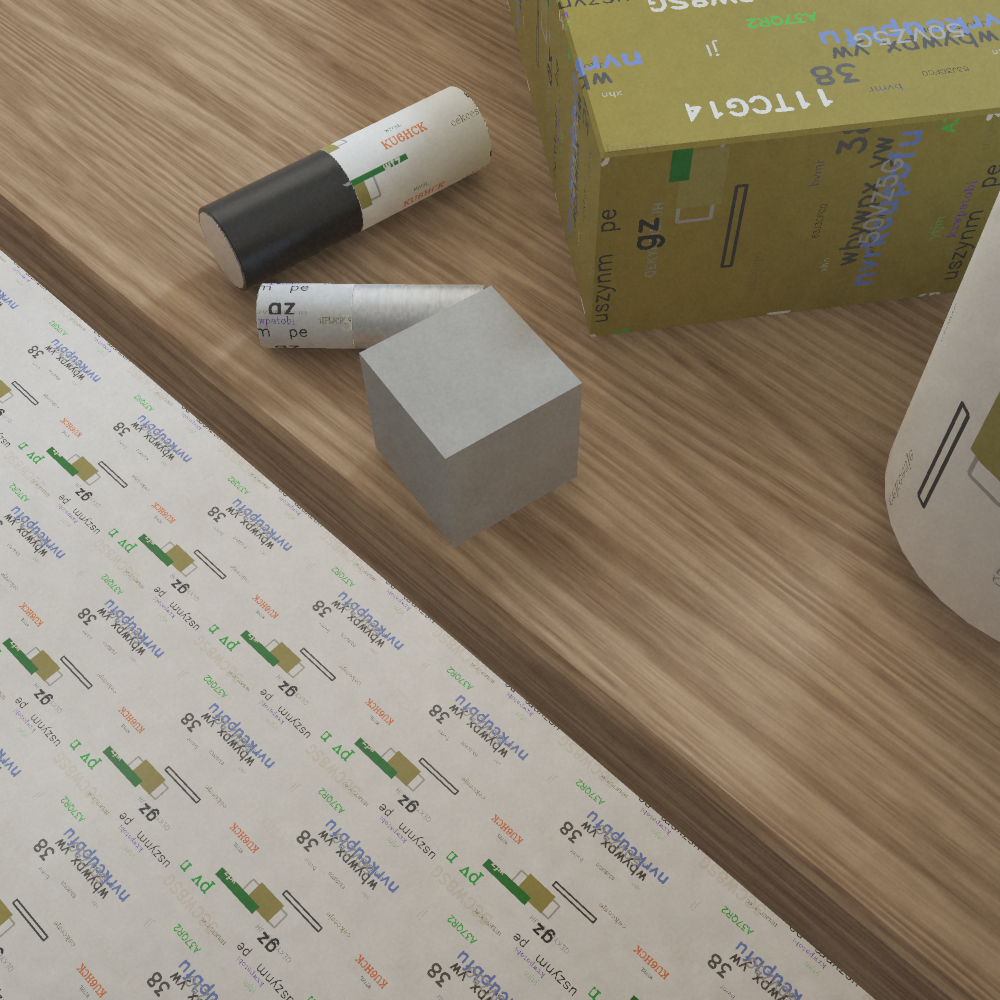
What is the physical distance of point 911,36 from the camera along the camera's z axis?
249mm

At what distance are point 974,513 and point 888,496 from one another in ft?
0.106

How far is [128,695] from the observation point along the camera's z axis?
1.079 metres

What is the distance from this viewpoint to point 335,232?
28.2 cm

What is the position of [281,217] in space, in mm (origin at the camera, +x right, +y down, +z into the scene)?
(-49, -64, 273)

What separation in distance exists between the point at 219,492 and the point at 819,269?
997 mm

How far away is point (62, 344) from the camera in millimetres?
1312

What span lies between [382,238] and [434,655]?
2.714ft

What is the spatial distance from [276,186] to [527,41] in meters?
0.085

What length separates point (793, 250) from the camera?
0.260m

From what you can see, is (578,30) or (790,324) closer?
(578,30)

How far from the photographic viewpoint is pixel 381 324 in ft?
0.864

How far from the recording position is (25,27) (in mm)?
344

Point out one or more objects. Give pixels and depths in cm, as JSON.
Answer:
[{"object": "battery", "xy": [345, 187], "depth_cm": 27.8}]

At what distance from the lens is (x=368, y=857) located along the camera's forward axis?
3.260ft

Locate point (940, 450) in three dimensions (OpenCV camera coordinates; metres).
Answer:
(0.077, -0.009, 0.212)

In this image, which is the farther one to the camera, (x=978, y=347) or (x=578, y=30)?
(x=578, y=30)

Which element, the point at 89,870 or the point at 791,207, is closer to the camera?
the point at 791,207
